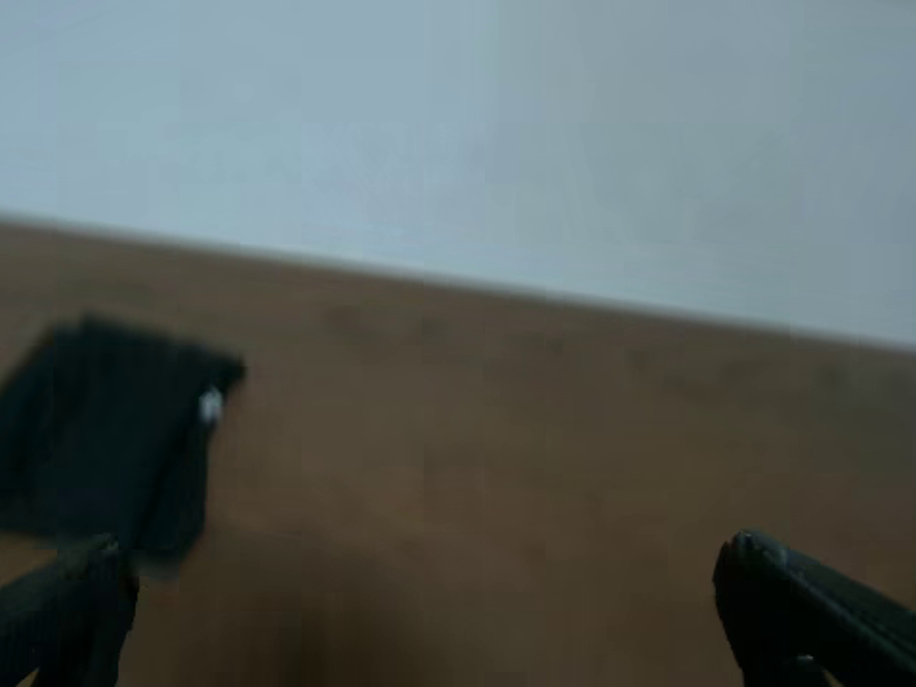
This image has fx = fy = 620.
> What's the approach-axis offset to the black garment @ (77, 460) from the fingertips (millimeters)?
243mm
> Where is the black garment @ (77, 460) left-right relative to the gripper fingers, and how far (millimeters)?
left 221mm
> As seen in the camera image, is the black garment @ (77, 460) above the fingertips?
yes
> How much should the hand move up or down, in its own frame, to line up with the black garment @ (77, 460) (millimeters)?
down 163mm
